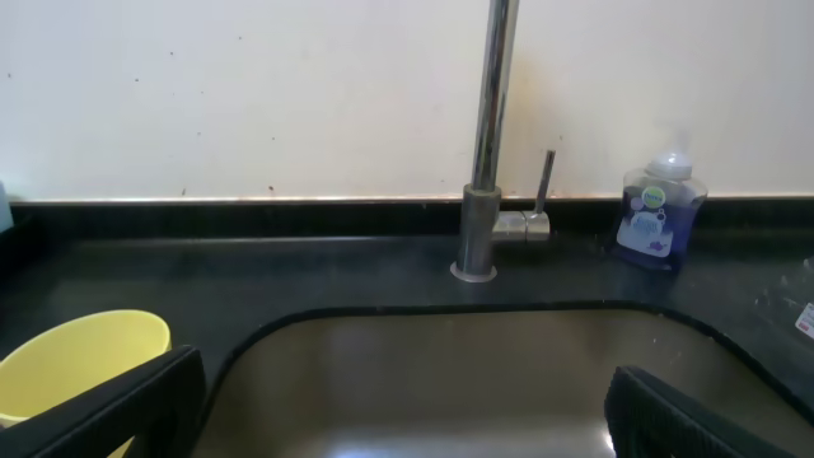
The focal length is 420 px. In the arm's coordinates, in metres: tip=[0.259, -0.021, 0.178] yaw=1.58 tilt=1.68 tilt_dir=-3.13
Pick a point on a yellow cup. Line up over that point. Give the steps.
Yellow cup: pixel (78, 363)
Going straight down, the gripper lands: below the picture
Error right in the picture: about -0.194 m
Error up in the picture: about 0.084 m
Picture right, in the arm's axes = (cos(yaw), sin(yaw)) = (cos(1.58), sin(1.58)) = (-0.009, 1.000)
Picture up, in the arm's axes = (-sin(yaw), cos(yaw)) = (-1.000, -0.009)
Move = error right * picture right + error up * picture up = -0.194 * (-0.009, 1.000) + 0.084 * (-1.000, -0.009) = (-0.082, -0.195) m
Goal = tip + move = (0.259, -0.021) + (-0.082, -0.195) = (0.177, -0.216) m
Length of the move = sqrt((-0.082)^2 + (-0.195)^2) = 0.212 m
Lined up already (within 0.02 m)? 0.212 >= 0.02, so no
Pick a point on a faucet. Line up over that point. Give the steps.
Faucet: pixel (490, 140)
Going straight down, the gripper lands: below the picture
Error right in the picture: about 0.051 m
Error up in the picture: about 0.295 m
Picture right, in the arm's axes = (cos(yaw), sin(yaw)) = (cos(1.58), sin(1.58)) = (-0.009, 1.000)
Picture up, in the arm's axes = (-sin(yaw), cos(yaw)) = (-1.000, -0.009)
Move = error right * picture right + error up * picture up = 0.051 * (-0.009, 1.000) + 0.295 * (-1.000, -0.009) = (-0.295, 0.048) m
Goal = tip + move = (0.259, -0.021) + (-0.295, 0.048) = (-0.036, 0.027) m
Length of the move = sqrt((-0.295)^2 + 0.048^2) = 0.299 m
Lined up already (within 0.02 m)? 0.299 >= 0.02, so no
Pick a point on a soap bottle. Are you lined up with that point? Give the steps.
Soap bottle: pixel (659, 209)
Going straight down, the gripper lands: below the picture
Error right in the picture: about 0.228 m
Error up in the picture: about 0.322 m
Picture right, in the arm's axes = (cos(yaw), sin(yaw)) = (cos(1.58), sin(1.58)) = (-0.009, 1.000)
Picture up, in the arm's axes = (-sin(yaw), cos(yaw)) = (-1.000, -0.009)
Move = error right * picture right + error up * picture up = 0.228 * (-0.009, 1.000) + 0.322 * (-1.000, -0.009) = (-0.324, 0.225) m
Goal = tip + move = (0.259, -0.021) + (-0.324, 0.225) = (-0.065, 0.204) m
Length of the move = sqrt((-0.324)^2 + 0.225^2) = 0.394 m
Lined up (within 0.02 m)? 0.394 >= 0.02, so no
